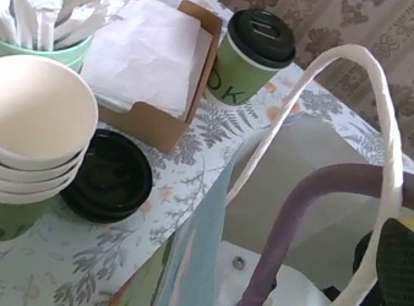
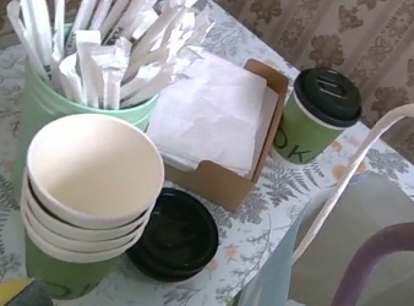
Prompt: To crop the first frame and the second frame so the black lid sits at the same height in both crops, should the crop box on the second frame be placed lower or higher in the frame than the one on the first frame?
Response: lower

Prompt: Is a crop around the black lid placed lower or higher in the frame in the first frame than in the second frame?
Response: higher

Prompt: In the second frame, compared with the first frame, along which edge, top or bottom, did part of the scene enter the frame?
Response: top

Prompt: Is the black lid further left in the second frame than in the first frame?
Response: no

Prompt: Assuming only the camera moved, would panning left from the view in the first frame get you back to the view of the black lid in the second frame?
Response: yes

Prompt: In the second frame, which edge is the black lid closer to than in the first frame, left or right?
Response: right

